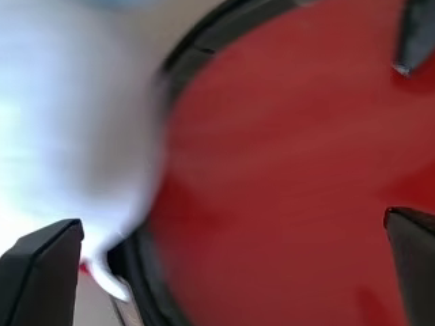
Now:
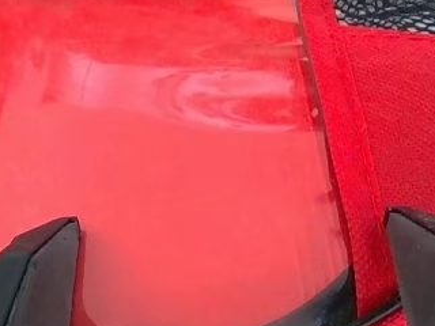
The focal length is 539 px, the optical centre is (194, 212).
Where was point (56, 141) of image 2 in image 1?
hidden
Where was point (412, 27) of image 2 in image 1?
out of view
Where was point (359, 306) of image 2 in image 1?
out of view
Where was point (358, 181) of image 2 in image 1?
out of view
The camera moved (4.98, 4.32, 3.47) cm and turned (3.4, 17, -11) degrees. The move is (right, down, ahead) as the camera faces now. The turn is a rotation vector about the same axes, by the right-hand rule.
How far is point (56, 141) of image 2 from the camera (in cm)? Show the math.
In image 1: hidden, so can't triangulate
Estimated depth ≈ 14.3 cm
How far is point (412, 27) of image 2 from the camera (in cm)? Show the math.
In image 1: out of view, so can't triangulate
Estimated depth ≈ 16.9 cm
